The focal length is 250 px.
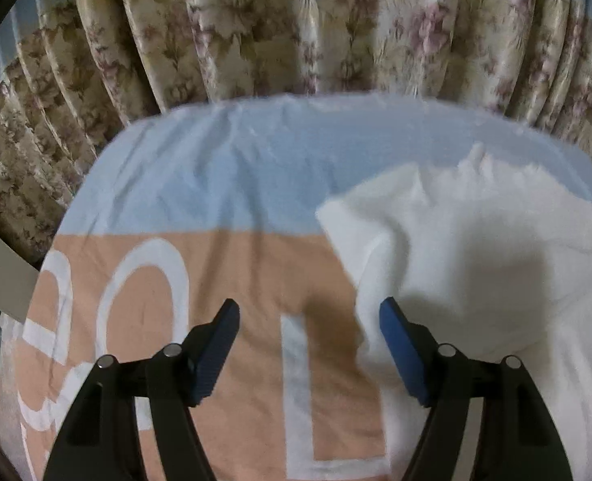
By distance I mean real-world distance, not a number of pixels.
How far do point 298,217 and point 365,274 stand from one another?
7.3 centimetres

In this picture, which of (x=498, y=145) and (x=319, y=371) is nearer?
(x=319, y=371)

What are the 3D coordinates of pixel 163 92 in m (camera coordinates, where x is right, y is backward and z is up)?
(-0.313, -0.445, 0.340)

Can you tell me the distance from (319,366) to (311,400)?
0.022 m

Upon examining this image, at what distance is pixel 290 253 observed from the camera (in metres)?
0.179

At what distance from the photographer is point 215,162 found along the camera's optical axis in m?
0.241

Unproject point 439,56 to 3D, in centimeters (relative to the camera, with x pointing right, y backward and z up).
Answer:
(27.3, -32.3, 35.7)

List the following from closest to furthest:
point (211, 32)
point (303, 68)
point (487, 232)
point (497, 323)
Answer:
point (497, 323) → point (487, 232) → point (211, 32) → point (303, 68)

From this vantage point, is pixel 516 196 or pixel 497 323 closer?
pixel 497 323

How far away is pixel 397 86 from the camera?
452 mm

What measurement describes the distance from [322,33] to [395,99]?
230mm

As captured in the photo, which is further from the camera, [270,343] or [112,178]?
[112,178]

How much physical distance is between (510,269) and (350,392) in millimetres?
161

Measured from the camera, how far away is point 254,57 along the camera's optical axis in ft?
1.390

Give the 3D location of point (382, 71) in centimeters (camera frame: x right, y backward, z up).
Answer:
(19.9, -46.0, 39.4)

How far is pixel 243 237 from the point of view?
0.622ft

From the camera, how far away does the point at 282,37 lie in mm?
420

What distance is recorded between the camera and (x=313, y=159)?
0.233 m

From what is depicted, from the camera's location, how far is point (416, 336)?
0.081 m

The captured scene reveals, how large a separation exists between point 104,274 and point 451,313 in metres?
0.280

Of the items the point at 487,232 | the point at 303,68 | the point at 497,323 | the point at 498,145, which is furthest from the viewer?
the point at 303,68

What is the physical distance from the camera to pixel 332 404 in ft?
0.397

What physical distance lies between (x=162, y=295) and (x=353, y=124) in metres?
0.262
